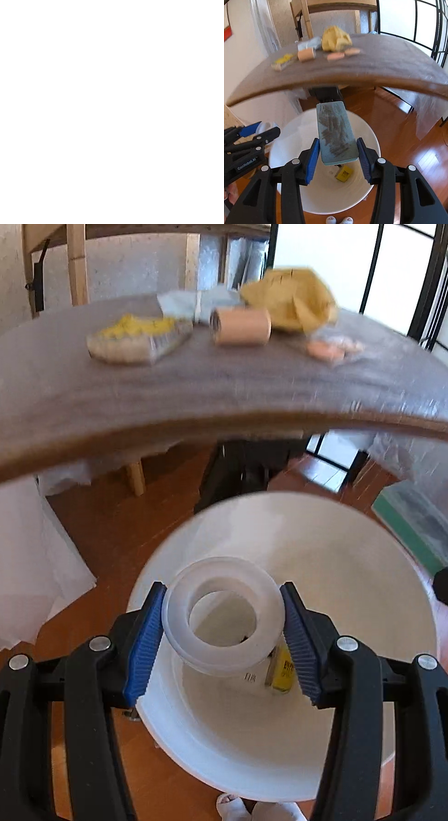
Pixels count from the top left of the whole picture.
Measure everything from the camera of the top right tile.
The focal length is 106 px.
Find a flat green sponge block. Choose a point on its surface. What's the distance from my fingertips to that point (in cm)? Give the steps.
Where the fingertips would meet: at (339, 145), depth: about 12.9 cm
Flat green sponge block: at (335, 131), depth: about 12.3 cm
Ahead = object depth - fingertip depth = 12.3 - 12.9 = -0.6 cm
Right of the fingertips: about -0.5 cm
Down from the fingertips: about -1.9 cm
Total distance = sqrt(ahead^2 + right^2 + down^2) = sqrt((-0.6)^2 + (-0.5)^2 + (-1.9)^2) = 2.1 cm
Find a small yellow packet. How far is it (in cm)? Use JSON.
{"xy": [345, 174], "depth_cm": 37.9}
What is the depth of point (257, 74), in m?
0.24
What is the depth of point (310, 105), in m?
1.59
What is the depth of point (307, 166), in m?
0.07
